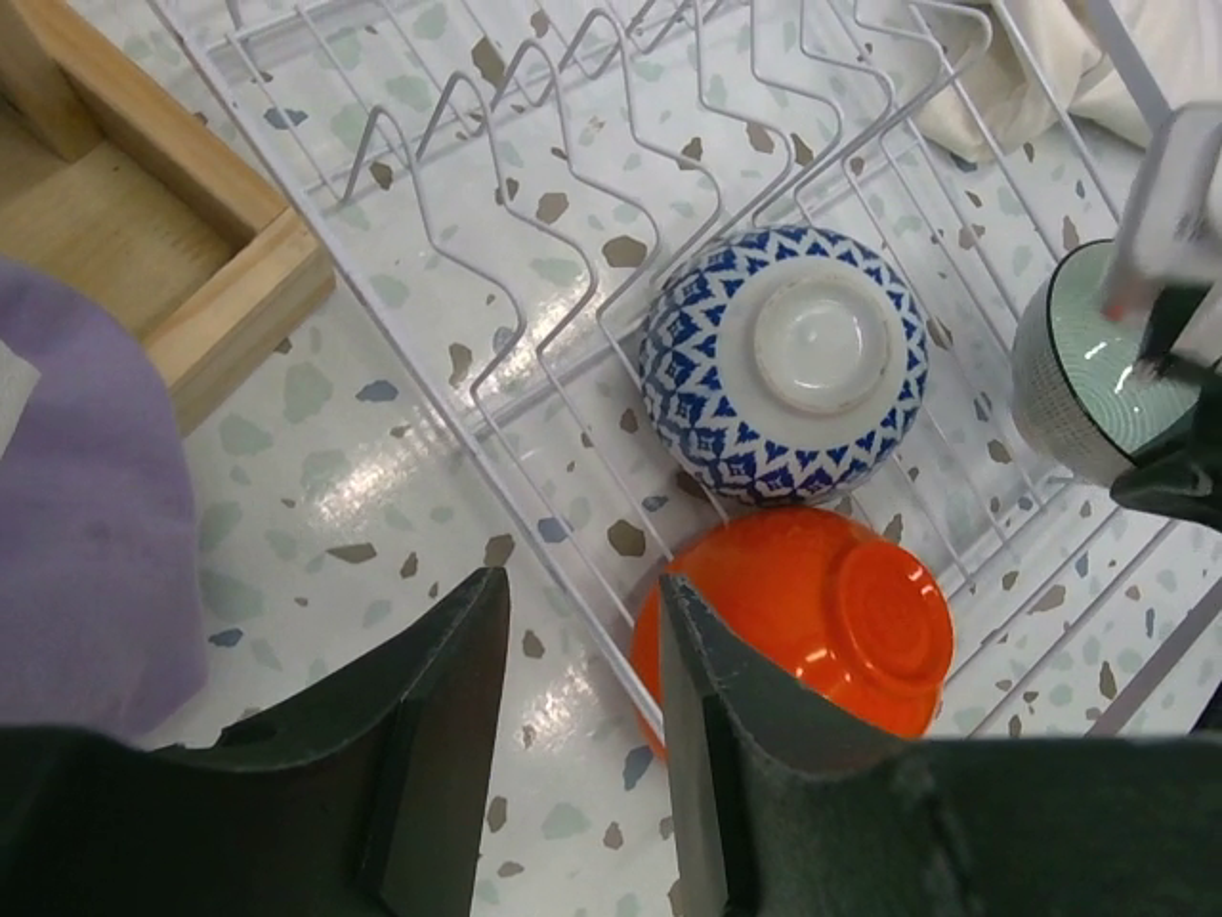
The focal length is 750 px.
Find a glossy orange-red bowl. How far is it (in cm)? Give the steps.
Position in the image: (821, 593)
Endpoints: (712, 532), (946, 672)
Size in the image = √((946 - 712)² + (672 - 532)²) = 273 px
Actual size ≈ 9.4 cm
Depth = focal length × actual size / size in the image = 750 × 9.4 / 273 = 25.8 cm
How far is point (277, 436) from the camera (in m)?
0.288
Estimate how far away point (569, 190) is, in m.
0.335
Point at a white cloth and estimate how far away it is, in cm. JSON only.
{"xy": [1177, 33], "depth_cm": 38.8}
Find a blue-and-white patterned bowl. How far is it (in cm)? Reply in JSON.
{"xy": [783, 348], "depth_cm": 25.6}
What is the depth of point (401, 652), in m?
0.099
